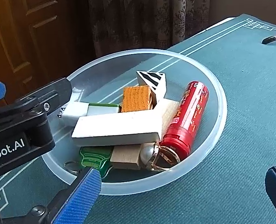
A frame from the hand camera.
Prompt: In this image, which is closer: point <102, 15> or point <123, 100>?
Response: Point <123, 100> is closer.

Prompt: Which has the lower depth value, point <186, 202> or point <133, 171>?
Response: Going with point <186, 202>.

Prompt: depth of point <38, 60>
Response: 99.7 cm or so.

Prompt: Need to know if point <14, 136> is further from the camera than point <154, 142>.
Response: No.

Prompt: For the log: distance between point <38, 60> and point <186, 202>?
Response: It's about 109.4 cm.

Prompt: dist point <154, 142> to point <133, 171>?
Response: That's roughly 3.9 cm.

